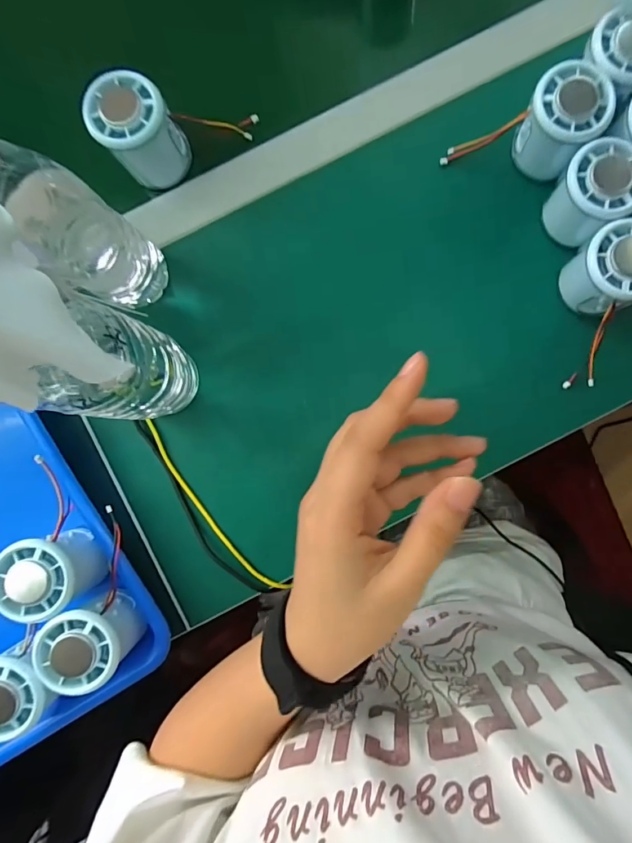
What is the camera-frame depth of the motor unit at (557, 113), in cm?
32.7
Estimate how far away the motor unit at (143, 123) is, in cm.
33.8
